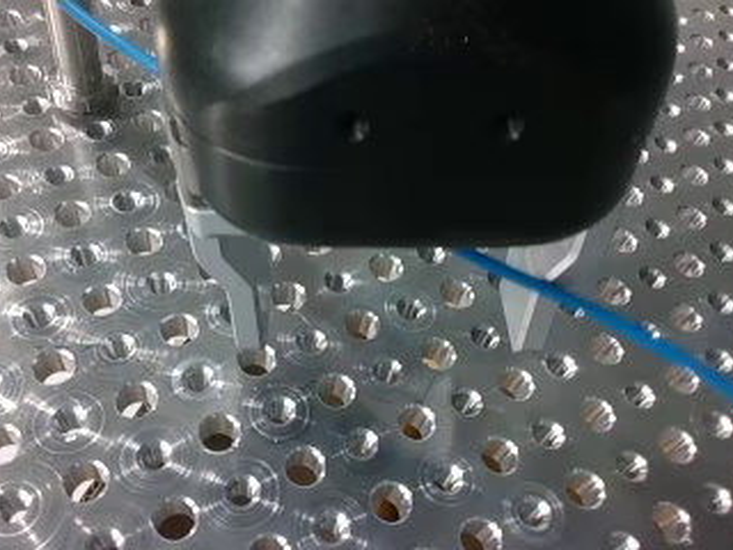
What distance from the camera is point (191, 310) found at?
6.60 inches

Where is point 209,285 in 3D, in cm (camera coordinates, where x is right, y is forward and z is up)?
(-3.9, 17.3, -0.3)

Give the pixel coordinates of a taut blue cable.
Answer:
(628, 333)

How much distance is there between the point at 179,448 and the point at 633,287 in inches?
5.06

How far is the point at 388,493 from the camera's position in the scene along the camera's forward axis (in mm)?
150

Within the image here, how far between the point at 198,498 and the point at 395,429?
0.046 metres

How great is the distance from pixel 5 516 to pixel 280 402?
0.196 ft

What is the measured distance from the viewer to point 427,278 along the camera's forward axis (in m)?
0.186

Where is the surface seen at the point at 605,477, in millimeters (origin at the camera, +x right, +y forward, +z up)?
(55, 161, -46)

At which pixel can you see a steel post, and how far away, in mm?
(79, 56), 187 mm

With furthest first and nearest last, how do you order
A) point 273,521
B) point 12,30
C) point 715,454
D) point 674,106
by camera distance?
point 674,106
point 12,30
point 715,454
point 273,521

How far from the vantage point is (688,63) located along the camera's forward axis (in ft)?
0.877

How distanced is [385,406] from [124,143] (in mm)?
105

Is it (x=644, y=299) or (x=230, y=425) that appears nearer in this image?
(x=230, y=425)

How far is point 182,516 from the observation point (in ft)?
0.463

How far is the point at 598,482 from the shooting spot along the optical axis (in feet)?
0.525

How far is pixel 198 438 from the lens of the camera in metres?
0.149

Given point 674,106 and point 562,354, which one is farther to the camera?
point 674,106

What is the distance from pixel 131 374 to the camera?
0.509ft
